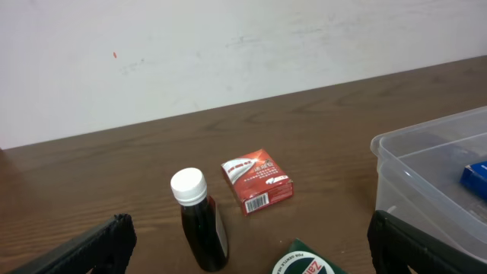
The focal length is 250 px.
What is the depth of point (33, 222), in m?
0.364
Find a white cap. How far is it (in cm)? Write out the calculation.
Pixel: (188, 183)
Opposite edges: (183, 169), (195, 204)
Span in pixels = √((195 − 183)² + (204 − 169)²) = 37 px
True span ≈ 3.4 cm
Depth = focal length × true span / span in pixels = 250 × 3.4 / 37 = 23.0 cm
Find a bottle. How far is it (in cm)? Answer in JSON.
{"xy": [203, 228], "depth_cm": 23.1}
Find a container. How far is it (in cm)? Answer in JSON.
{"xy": [424, 152], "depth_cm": 27.7}
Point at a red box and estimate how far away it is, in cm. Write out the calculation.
Pixel: (259, 182)
Opposite edges: (234, 189), (281, 169)
Span in pixels = √((281 − 234)² + (189 − 169)²) = 51 px
True span ≈ 6.7 cm
Depth = focal length × true span / span in pixels = 250 × 6.7 / 51 = 32.8 cm
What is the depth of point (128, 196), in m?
0.381
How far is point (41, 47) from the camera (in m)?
0.505
